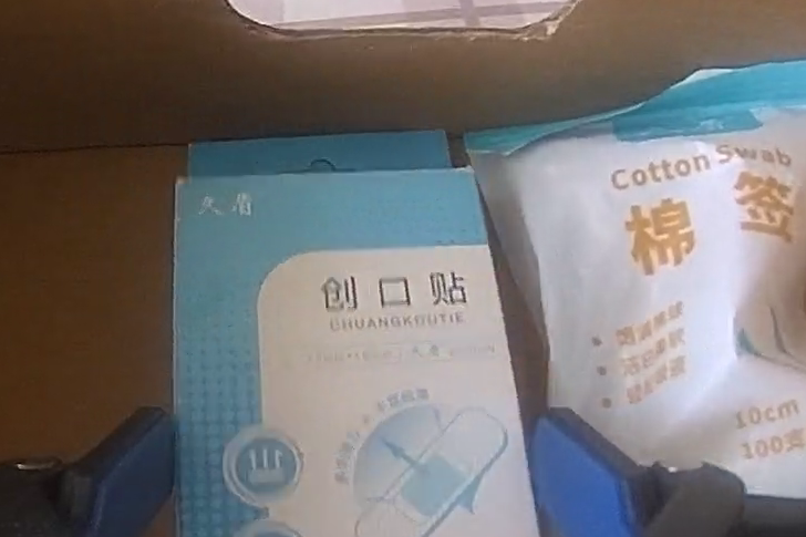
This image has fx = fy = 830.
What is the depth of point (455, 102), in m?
0.209
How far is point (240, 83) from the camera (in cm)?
20.6
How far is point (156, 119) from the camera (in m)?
0.218
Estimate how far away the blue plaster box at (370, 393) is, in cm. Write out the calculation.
True size ≈ 7.4 cm
Edges: (173, 402), (515, 388)
Size in the image = √((515 - 173)² + (402 - 388)²) = 342 px
Distance = focal length · true size / size in the image = 830 · 7.4 / 342 = 18.0 cm
